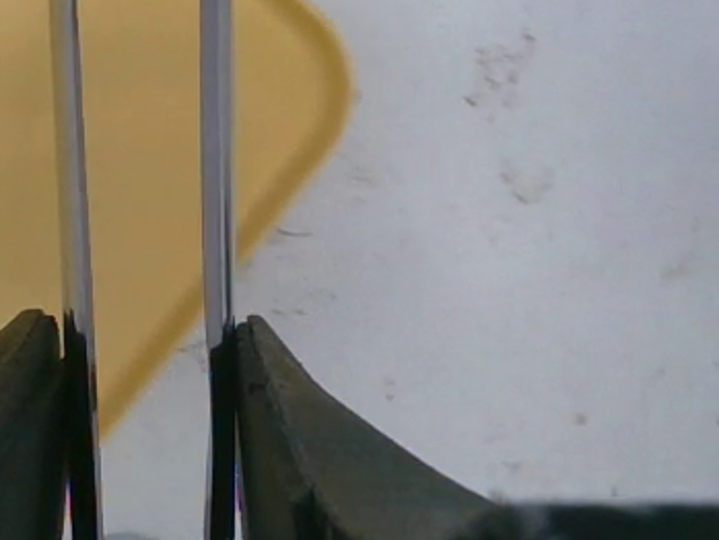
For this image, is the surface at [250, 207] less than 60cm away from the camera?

yes

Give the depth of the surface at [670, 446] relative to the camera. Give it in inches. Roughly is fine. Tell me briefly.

Along the camera's viewing axis, the surface at [670, 446] is 18in out.

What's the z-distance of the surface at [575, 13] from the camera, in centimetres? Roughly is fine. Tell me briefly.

From the viewpoint of this photo, the surface at [575, 13] is 37cm away.

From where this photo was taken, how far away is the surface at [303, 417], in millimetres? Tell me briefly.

The distance between the lens and the surface at [303, 417] is 98mm.

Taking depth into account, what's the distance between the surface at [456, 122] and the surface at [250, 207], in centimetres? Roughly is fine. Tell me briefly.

From the surface at [456, 122] to the surface at [250, 207] it is 9cm.

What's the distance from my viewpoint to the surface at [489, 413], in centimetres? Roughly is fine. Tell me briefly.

The surface at [489, 413] is at a depth of 40cm.

